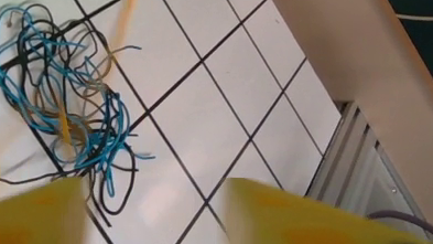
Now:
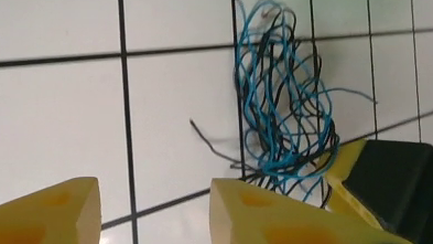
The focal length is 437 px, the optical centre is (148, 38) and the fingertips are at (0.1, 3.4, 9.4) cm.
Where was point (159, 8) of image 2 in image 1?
out of view
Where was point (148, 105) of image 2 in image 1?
out of view
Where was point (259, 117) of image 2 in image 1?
[54, 121]
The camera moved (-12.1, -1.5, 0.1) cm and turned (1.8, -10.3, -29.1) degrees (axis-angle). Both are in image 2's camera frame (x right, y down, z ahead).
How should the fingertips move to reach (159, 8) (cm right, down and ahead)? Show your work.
In image 1: out of view, so can't triangulate
Depth by eye ≈ 28.7 cm
Right of the camera = (x - centre x) * depth / focal length = (159 - 148) * 28.7 / 437 = 0.7 cm
Down from the camera = (y - centre y) * depth / focal length = (8 - 38) * 28.7 / 437 = -2.0 cm
From the fingertips = (right, down, depth) - fingertips = (0.7, -2.0, 28.7) - (0.1, 3.4, 9.4) = (0.6, -5.4, 19.3) cm
Would the fingertips close on that exact spot? no
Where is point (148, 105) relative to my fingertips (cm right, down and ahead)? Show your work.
In image 1: out of view, so can't triangulate
Depth by eye ≈ 27.8 cm
Right of the camera = (x - centre x) * depth / focal length = (148 - 148) * 27.8 / 437 = 0.0 cm
Down from the camera = (y - centre y) * depth / focal length = (105 - 38) * 27.8 / 437 = 4.3 cm
From the fingertips = (right, down, depth) - fingertips = (0.0, 4.3, 27.8) - (0.1, 3.4, 9.4) = (-0.1, 0.9, 18.4) cm
Would the fingertips close on that exact spot? no
